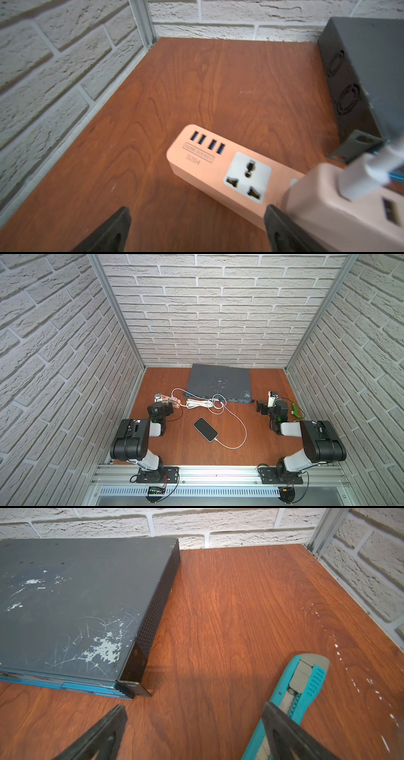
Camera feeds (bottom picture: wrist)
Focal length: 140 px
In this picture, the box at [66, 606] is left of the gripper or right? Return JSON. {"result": "left"}
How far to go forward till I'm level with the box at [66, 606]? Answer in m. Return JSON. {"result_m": 0.125}
